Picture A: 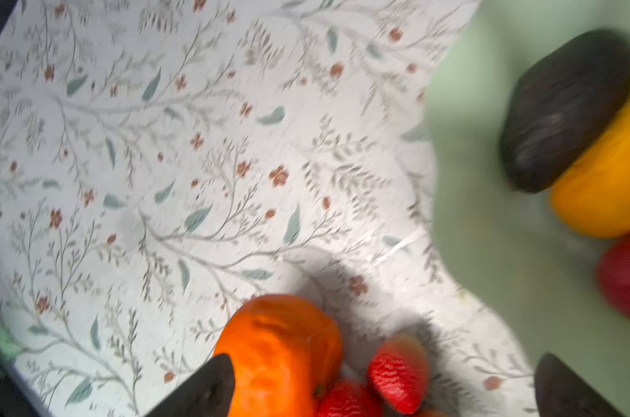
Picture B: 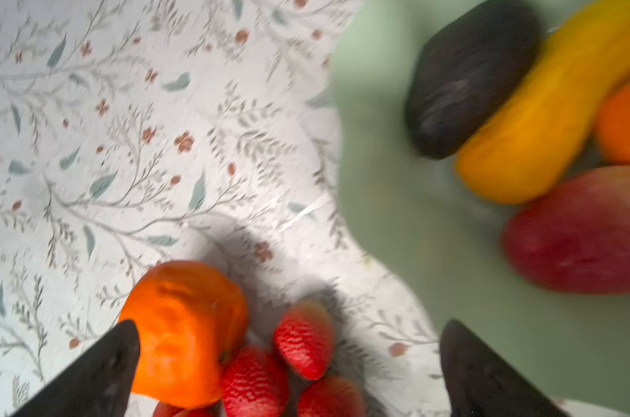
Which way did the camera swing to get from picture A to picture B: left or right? right
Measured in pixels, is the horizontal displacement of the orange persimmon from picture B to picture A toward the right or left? right
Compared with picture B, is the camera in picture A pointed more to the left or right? left
